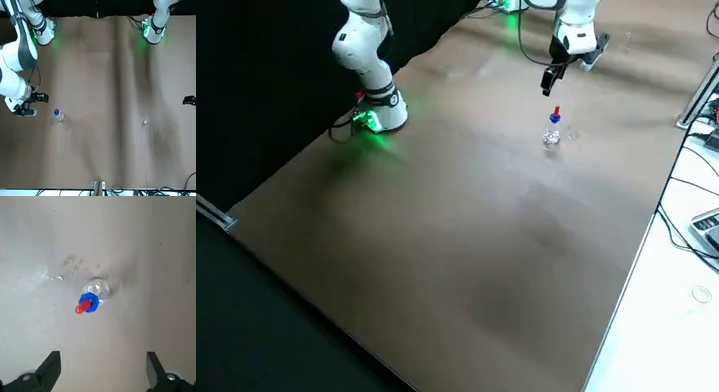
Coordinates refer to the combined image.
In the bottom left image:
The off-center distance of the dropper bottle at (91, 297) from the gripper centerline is 3.1 cm to the left.
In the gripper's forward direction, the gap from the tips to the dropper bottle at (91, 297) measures 13.5 cm.
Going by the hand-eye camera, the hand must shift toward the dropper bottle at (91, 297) up.
